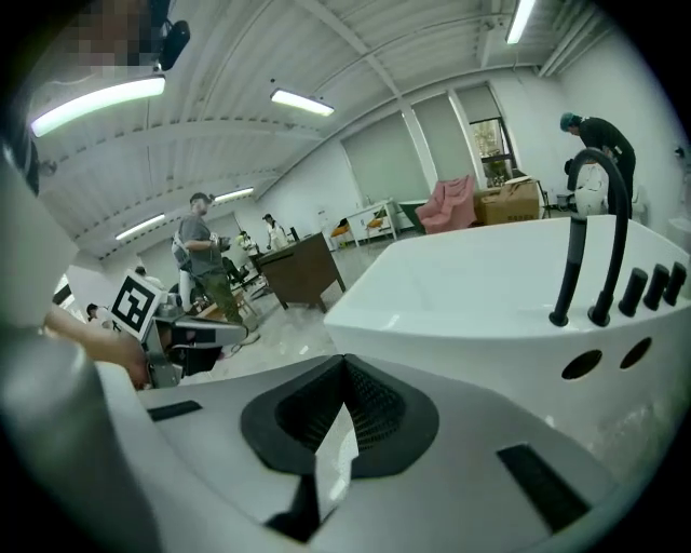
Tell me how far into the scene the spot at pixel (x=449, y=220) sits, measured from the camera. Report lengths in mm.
1569 mm

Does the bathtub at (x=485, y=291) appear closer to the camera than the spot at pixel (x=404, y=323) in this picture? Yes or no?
no

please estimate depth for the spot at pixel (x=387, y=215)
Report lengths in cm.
321.4 cm

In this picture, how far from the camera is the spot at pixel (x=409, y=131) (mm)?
2564 mm

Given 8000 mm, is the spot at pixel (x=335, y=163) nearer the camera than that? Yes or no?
yes

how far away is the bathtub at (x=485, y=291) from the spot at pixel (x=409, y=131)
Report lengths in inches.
141.6 in

